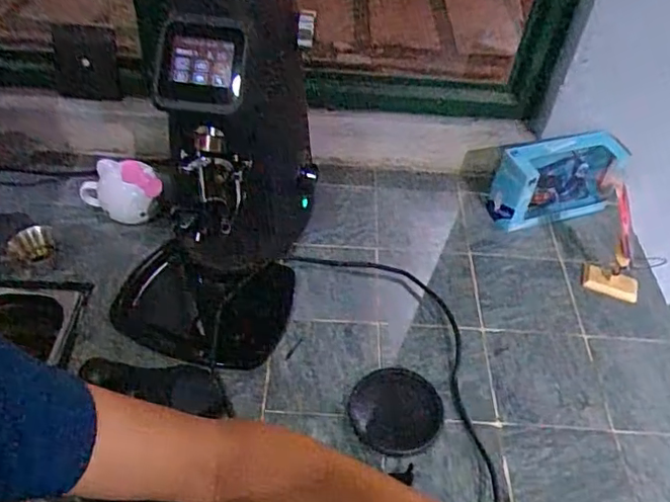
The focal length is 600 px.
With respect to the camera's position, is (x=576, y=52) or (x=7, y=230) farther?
(x=576, y=52)

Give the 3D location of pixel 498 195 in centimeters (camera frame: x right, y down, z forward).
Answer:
(28.5, -9.6, 104.5)

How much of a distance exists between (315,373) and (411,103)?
0.577m

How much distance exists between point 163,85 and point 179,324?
1.174 feet

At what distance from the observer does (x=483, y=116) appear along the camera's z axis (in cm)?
112.1

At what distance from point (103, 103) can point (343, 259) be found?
0.527 metres

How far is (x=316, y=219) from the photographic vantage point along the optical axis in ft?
3.342

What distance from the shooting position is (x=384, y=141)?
1.117m

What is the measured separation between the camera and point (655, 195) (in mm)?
1290

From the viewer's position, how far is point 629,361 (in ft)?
2.844

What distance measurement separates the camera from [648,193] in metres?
1.288

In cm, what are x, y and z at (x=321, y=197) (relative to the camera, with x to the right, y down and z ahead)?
(-2.4, -9.4, 106.2)

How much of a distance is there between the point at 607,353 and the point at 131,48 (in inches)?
35.87

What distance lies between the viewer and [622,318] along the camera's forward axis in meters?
0.919

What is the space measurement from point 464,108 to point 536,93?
132 millimetres

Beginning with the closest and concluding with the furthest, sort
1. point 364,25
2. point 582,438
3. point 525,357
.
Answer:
1. point 582,438
2. point 525,357
3. point 364,25

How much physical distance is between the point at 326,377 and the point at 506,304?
311 millimetres

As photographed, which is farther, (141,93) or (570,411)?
(141,93)

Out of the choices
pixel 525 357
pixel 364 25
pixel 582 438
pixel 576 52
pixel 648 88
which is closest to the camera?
pixel 582 438

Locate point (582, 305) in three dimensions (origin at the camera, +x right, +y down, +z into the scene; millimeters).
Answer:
(386, 85, 935)

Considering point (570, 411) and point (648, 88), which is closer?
point (570, 411)

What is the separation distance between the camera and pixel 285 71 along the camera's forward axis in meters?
0.823

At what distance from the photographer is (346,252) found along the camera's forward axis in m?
0.976
